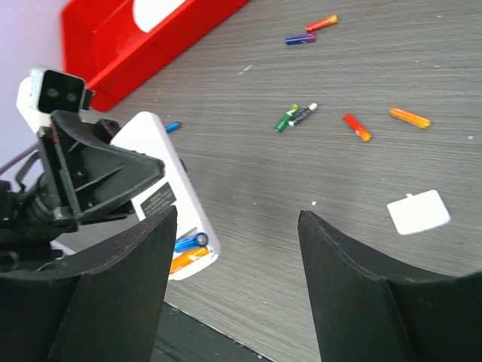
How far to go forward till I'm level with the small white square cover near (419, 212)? approx. 8.5 cm
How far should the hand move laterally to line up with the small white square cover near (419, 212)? right by 18.3 cm
